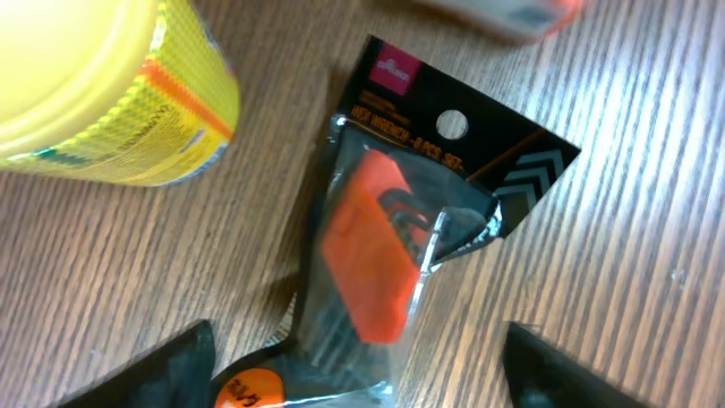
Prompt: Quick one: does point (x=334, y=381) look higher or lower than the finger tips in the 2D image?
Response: Lower.

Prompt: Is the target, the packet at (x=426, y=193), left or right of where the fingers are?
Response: Right.

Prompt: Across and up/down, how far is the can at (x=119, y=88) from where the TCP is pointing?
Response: Left: 0.045 meters, up: 0.062 meters.

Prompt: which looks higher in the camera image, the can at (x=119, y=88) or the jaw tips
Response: The can at (x=119, y=88).

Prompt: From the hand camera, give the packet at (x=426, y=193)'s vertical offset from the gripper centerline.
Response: Up: 0.024 meters.

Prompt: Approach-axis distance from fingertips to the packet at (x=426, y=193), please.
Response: Approx. 0.038 meters.

